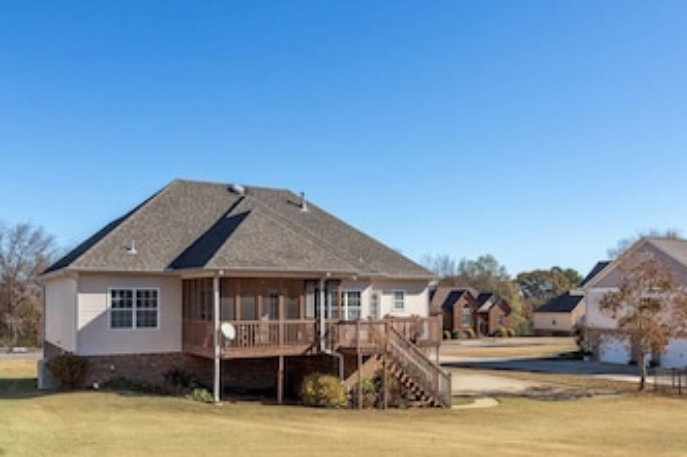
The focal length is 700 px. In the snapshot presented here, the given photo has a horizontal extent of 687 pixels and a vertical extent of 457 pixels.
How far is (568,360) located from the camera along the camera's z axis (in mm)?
44212

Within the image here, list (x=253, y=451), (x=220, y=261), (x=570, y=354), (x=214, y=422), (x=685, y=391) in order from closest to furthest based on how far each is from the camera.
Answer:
(x=253, y=451)
(x=214, y=422)
(x=220, y=261)
(x=685, y=391)
(x=570, y=354)

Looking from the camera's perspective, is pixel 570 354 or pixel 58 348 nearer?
pixel 58 348

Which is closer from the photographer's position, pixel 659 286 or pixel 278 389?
pixel 278 389

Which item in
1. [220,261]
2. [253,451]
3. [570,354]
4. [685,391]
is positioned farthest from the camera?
[570,354]

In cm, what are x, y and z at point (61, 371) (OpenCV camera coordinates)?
(-898, 458, 2182)

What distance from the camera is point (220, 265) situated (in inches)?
844

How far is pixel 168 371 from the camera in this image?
2322 centimetres

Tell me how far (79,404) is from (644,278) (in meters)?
24.5

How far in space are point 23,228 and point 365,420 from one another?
58159mm

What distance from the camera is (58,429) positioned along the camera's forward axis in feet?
45.4

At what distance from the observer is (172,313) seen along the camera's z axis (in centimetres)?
2370

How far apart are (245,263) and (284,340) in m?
2.76

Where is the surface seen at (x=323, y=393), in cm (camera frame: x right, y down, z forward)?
(-62, 521, 2144)

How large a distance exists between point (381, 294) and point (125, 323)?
10.1 m

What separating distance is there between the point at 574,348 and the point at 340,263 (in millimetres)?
34342

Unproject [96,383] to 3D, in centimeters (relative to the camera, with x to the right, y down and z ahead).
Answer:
(-792, 501, 2196)

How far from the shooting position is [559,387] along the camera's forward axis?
99.6 ft

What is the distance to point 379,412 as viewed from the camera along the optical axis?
2087cm

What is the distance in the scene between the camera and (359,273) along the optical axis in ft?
79.1

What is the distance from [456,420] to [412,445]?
6481 mm

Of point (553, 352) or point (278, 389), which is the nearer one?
point (278, 389)

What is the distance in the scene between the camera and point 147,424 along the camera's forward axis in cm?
1521
